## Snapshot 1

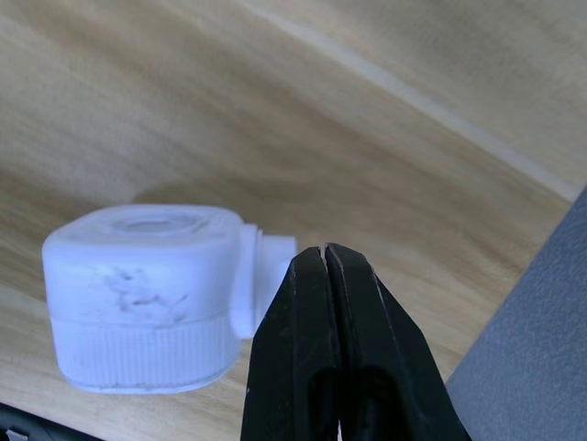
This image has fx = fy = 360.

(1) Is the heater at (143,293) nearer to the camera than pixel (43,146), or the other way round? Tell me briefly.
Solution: Should be the heater at (143,293).
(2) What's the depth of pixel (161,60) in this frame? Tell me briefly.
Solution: Maybe 119 mm.
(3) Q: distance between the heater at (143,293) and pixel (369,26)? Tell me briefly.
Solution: It comes to 112 mm.
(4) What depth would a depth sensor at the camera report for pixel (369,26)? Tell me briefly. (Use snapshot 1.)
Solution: The camera is 123 mm from pixel (369,26).
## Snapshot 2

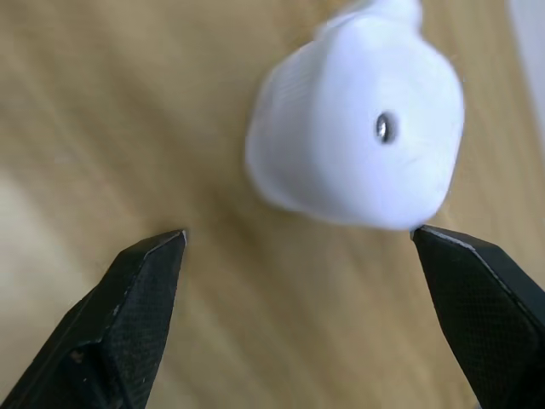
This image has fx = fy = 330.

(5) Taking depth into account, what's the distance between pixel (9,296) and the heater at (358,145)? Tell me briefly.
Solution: Somewhere around 96 mm.
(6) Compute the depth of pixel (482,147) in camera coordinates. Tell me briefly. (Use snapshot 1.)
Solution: Looks like 138 mm.
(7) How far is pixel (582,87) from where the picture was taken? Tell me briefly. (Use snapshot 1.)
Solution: About 134 mm.
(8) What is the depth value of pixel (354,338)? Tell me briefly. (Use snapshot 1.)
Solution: Roughly 60 mm from the viewpoint.
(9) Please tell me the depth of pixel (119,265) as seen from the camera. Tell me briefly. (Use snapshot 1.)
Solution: Approximately 82 mm.
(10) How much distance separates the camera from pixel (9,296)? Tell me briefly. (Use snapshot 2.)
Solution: It's roughly 84 mm from the lens.
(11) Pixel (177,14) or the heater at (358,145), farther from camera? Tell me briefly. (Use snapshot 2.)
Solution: Pixel (177,14) sits farther back.
